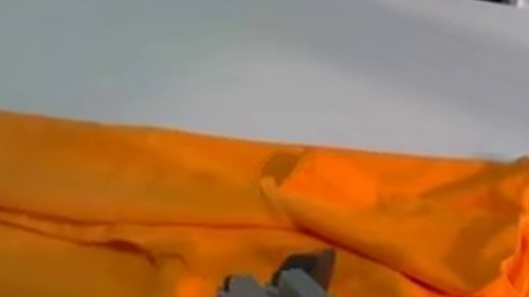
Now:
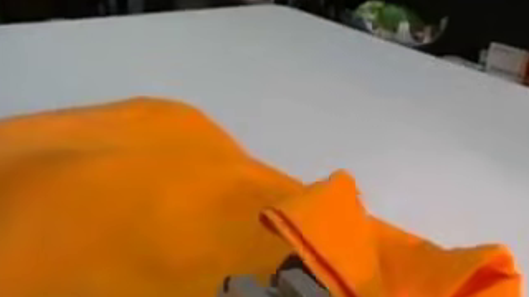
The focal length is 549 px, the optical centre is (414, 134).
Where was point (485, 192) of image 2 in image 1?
[287, 73]
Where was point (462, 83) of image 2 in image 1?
out of view
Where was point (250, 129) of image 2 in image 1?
[97, 66]
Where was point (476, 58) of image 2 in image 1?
out of view
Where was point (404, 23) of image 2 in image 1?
out of view
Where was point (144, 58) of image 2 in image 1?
out of view
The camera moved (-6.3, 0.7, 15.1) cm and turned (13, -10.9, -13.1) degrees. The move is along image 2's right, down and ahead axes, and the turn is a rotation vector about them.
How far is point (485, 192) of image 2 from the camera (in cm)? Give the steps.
In image 1: (287, 73)
Lens distortion: small
With the camera's turn undone = (287, 73) rotated by (-13, 10.9, 13.1) degrees = (396, 183)
Parallax in x = 396 - 485 = -89 px
Pixels from centre = 396 - 414 = -18 px
Depth = (focal length · move right - pixels from centre · move ahead) / parallax = (549 · (-6.3) - (-18) · 15.1) / (-89) = (-3458.7 - (-271.8)) / (-89) = -3186.9 / (-89) = 35.8 cm
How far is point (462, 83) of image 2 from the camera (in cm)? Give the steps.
In image 1: out of view, so can't triangulate
Depth by eye ≈ 56.5 cm
